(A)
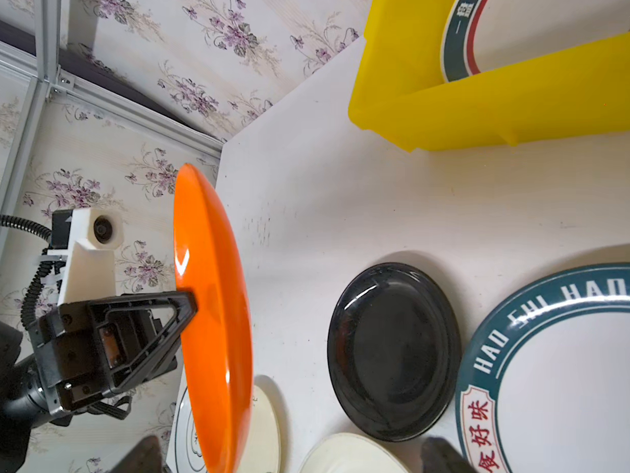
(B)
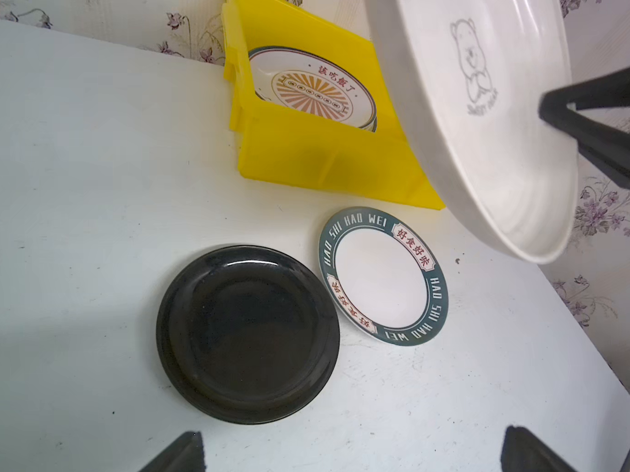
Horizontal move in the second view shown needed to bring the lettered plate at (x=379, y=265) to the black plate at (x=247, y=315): left.
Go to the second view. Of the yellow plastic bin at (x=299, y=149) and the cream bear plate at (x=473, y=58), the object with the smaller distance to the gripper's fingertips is the cream bear plate.
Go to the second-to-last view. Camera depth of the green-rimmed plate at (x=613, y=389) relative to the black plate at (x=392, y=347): closer.
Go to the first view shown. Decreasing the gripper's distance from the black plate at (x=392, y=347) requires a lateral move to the right.
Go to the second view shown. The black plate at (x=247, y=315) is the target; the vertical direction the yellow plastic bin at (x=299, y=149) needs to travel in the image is down.
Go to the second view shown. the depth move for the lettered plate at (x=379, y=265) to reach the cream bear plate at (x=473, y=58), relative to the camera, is closer
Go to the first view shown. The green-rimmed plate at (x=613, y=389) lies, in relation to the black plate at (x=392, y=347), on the right side of it in the image.
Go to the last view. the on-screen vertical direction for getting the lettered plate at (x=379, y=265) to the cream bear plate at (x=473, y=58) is up
